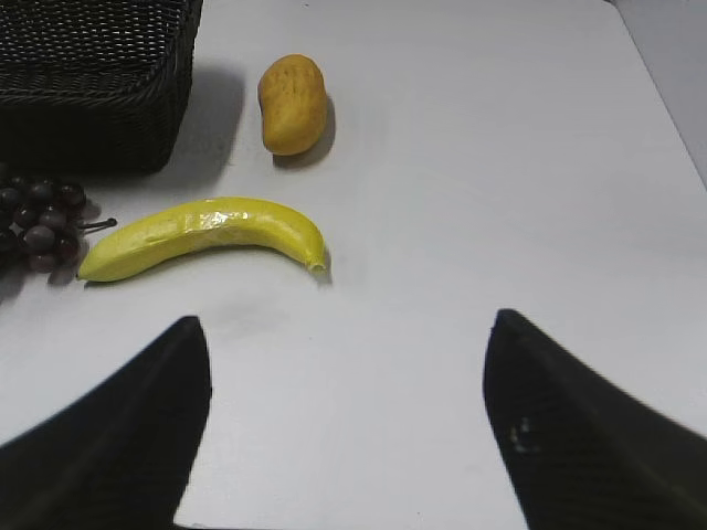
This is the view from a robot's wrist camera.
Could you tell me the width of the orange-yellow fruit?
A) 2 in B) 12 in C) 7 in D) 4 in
A
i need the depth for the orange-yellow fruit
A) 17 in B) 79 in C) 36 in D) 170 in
A
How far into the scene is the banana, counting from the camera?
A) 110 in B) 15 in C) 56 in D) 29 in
B
